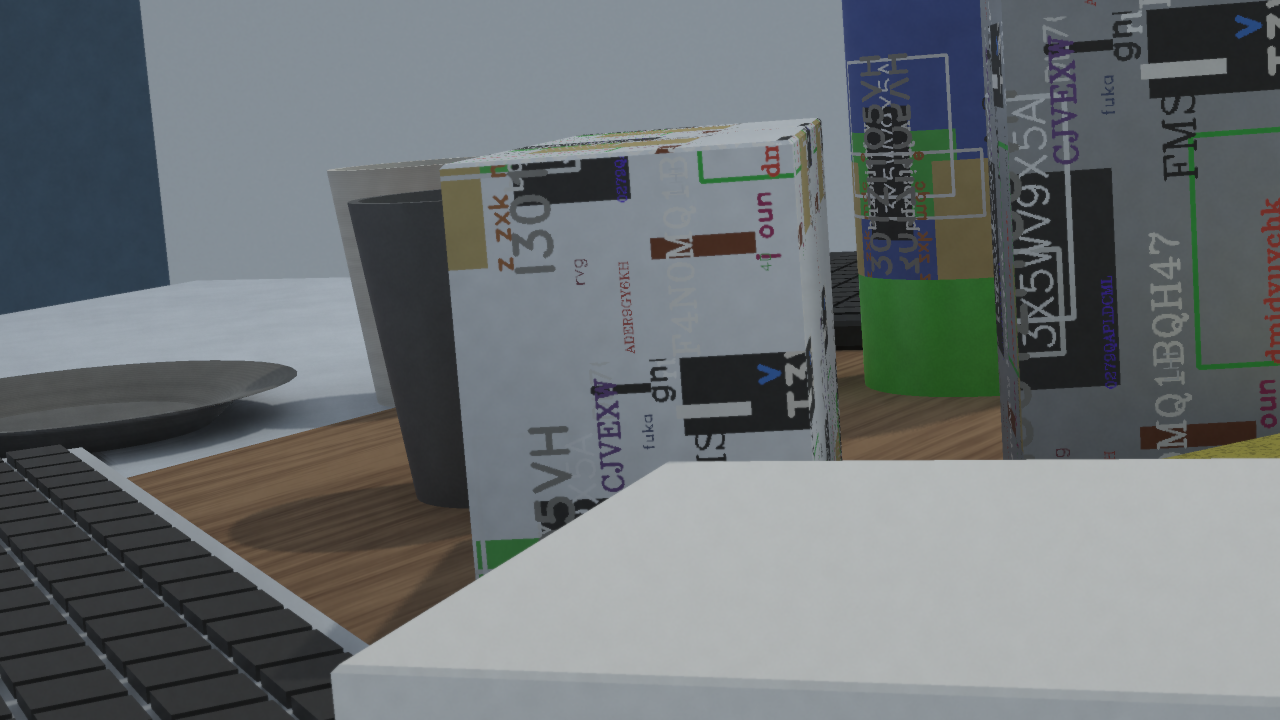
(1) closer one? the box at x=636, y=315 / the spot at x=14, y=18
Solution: It looks like the box at x=636, y=315 is nearer.
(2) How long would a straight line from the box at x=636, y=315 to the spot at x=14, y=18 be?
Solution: approx 305.9cm
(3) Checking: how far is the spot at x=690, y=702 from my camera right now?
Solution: Roughly 21.4cm from the viewpoint.
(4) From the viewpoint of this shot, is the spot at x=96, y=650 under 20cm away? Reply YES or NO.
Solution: NO.
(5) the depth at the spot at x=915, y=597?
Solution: The camera is 23.9cm from the spot at x=915, y=597.
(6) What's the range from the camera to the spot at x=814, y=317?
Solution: About 40.4cm from the camera.
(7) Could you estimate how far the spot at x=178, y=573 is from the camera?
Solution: Depth: 41.8cm.
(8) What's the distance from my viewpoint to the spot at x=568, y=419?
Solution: I'd estimate 36.4cm.
